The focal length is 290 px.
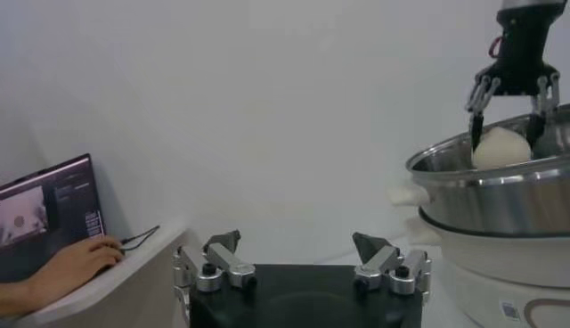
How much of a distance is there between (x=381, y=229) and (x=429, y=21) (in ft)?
1.602

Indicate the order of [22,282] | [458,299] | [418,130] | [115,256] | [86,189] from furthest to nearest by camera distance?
[86,189] > [418,130] > [115,256] > [22,282] > [458,299]

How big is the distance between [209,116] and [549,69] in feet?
2.063

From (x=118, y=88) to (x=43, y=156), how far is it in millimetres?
292

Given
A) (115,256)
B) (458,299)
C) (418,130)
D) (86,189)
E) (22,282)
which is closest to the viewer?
(458,299)

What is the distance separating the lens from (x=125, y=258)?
0.584 m

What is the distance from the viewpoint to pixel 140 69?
2.366 feet

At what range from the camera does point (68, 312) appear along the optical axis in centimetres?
41.8

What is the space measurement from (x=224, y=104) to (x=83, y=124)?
0.386 m

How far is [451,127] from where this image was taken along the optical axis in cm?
67.5

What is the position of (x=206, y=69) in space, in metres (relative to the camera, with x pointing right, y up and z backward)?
(-0.193, 0.231, -0.704)

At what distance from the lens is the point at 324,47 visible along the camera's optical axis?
672mm

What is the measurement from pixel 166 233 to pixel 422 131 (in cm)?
65.5

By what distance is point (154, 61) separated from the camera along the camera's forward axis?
715 millimetres

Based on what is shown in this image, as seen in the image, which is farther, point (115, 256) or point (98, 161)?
point (98, 161)

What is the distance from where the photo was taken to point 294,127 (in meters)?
0.702

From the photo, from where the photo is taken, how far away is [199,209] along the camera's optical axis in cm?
75.3

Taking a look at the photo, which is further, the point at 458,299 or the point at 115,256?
the point at 115,256

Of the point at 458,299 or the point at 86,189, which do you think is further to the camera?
the point at 86,189

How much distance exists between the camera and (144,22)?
0.705 m

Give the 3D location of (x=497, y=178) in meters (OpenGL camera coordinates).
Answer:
(0.208, -0.013, -0.285)

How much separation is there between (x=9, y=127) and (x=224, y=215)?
2.073 ft

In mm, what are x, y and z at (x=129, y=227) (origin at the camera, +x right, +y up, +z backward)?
(-421, -167, -782)
